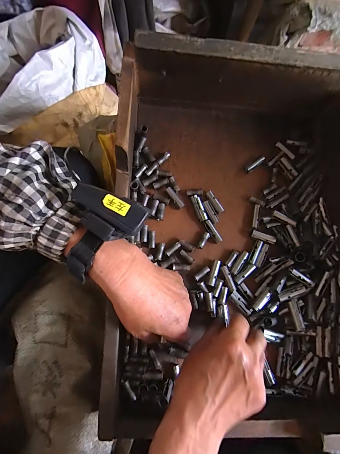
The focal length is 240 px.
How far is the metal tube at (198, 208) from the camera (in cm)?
36.0
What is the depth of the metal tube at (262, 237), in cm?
35.7
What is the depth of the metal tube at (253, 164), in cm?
38.2
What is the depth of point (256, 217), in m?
0.36
